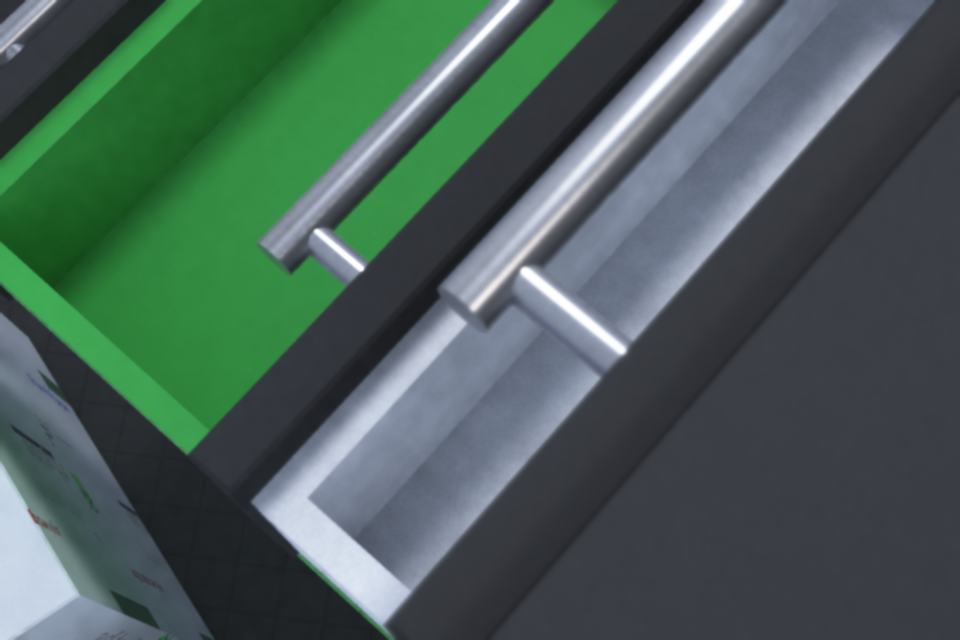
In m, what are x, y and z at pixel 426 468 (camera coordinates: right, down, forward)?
(-0.013, 0.037, 0.370)

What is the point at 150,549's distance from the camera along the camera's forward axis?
62.4 cm

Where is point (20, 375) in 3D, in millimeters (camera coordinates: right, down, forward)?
(-179, 22, 585)

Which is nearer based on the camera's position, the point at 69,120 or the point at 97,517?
the point at 69,120

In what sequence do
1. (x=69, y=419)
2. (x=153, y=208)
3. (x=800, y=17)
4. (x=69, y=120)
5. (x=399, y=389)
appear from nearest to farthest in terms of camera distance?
(x=399, y=389) → (x=800, y=17) → (x=69, y=120) → (x=153, y=208) → (x=69, y=419)

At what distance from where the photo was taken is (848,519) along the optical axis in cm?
18.4

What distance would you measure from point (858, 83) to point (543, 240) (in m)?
0.185

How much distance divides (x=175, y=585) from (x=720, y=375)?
47.6cm

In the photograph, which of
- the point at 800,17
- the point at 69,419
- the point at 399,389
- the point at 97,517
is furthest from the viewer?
the point at 69,419

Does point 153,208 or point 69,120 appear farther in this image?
point 153,208

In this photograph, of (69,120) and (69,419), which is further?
(69,419)

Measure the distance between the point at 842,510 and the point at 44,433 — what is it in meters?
0.420

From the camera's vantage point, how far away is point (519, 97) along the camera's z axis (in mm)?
499

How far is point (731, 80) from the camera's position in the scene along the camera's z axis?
0.361m

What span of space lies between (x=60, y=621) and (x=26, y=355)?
0.729 feet

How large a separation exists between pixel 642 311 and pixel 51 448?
0.855 feet

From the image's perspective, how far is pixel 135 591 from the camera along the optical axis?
0.523 m

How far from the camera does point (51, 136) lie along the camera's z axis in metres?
0.428

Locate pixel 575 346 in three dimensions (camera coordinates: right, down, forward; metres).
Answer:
(0.015, 0.004, 0.240)

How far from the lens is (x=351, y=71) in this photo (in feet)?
1.654

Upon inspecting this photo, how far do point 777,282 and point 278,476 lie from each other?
0.135m

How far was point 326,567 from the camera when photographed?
0.977ft

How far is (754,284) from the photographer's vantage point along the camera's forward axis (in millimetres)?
201
